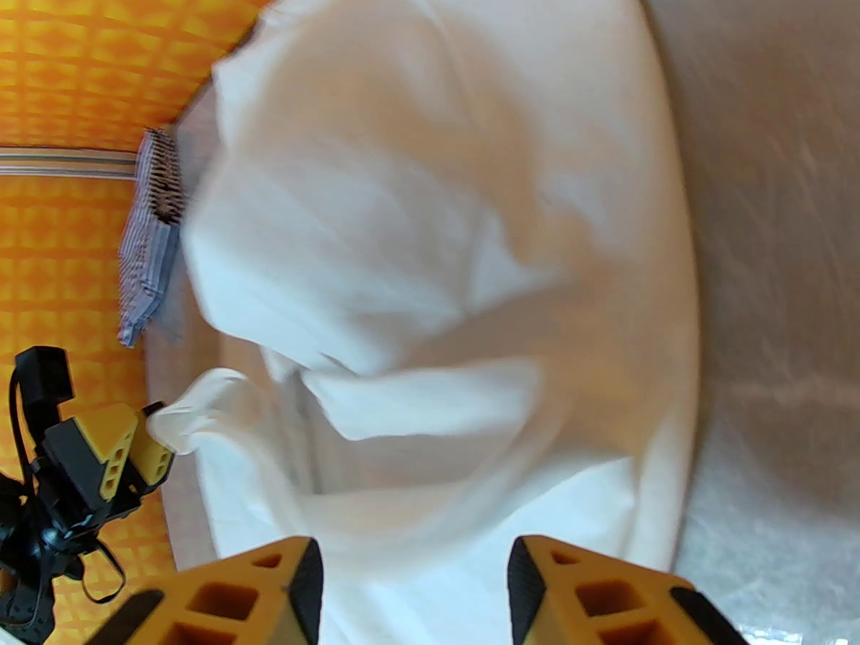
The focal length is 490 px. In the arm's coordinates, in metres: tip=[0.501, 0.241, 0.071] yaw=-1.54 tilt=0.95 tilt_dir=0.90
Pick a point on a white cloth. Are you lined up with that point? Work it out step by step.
White cloth: pixel (476, 97)
Spot straight below the gripper: (550, 479)
Gap right in the picture ≈ -0.018 m
Gap up in the picture ≈ 0.119 m
Picture right, in the arm's axes = (cos(yaw), sin(yaw)) = (cos(-1.54), sin(-1.54)) = (0.031, -1.000)
Picture up, in the arm's axes = (-sin(yaw), cos(yaw)) = (1.000, 0.031)
Move = gap right × picture right + gap up × picture up = -0.018 × (0.031, -1.000) + 0.119 × (1.000, 0.031) = (0.118, 0.022) m
New position = tip + move = (0.501, 0.241) + (0.118, 0.022) = (0.619, 0.263) m
Length of the move = √(0.118² + 0.022²) = 0.120 m
Lined up (within 0.02 m)? 0.120 ≥ 0.02, so no
